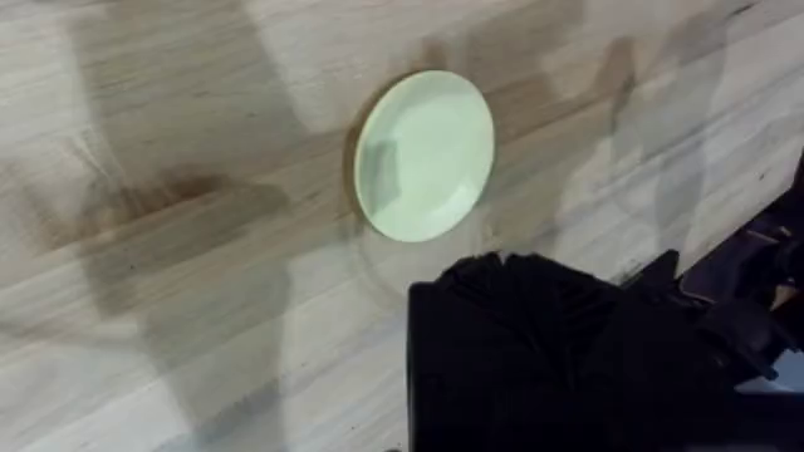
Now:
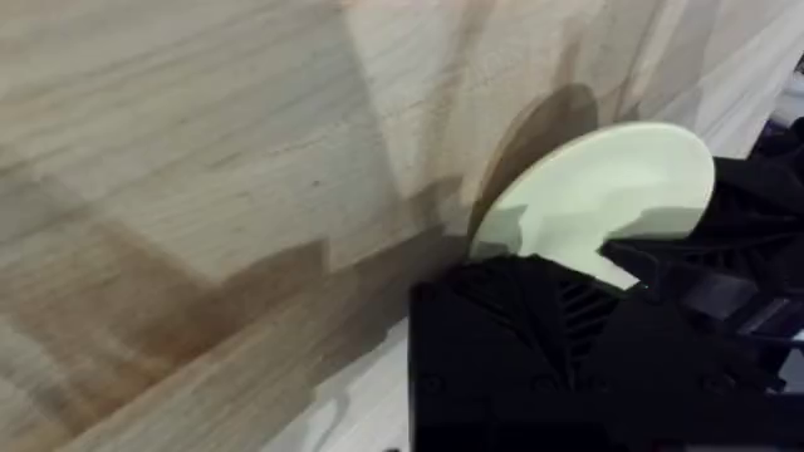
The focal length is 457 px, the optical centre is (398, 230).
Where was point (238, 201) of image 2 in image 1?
[209, 116]
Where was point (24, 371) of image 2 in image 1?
[114, 175]
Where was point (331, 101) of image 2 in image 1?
[255, 72]
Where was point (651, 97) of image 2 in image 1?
[554, 99]
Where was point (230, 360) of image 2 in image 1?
[210, 209]
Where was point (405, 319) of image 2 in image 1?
[335, 226]
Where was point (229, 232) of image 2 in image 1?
[205, 131]
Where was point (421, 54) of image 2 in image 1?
[308, 53]
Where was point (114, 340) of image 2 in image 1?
[151, 173]
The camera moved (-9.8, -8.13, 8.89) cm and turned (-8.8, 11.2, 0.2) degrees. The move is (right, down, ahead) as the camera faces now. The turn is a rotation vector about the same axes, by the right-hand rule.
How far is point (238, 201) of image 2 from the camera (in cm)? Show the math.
Same point in image 1: (209, 116)
Lens distortion: small
With the camera's turn undone = (209, 116) rotated by (8.8, -11.2, -0.2) degrees = (78, 20)
Disparity in y = 20 - 201 = -181 px
Pixels from centre = 20 - 230 = -210 px
Depth = (focal length * move down - pixels from centre * move ahead) / disparity = (457 * (-8.13) - (-210) * 8.89) / (-181) = (-3715.41 - (-1866.9)) / (-181) = -1848.51 / (-181) = 10.2 cm
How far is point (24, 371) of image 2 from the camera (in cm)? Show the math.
Same point in image 1: (114, 175)
Lens distortion: small
With the camera's turn undone = (114, 175) rotated by (8.8, -11.2, -0.2) degrees = (-43, 87)
Disparity in y = 87 - 371 = -284 px
Pixels from centre = 87 - 230 = -143 px
Depth = (focal length * move down - pixels from centre * move ahead) / disparity = (457 * (-8.13) - (-143) * 8.89) / (-284) = (-3715.41 - (-1271.27)) / (-284) = -2444.14 / (-284) = 8.6 cm
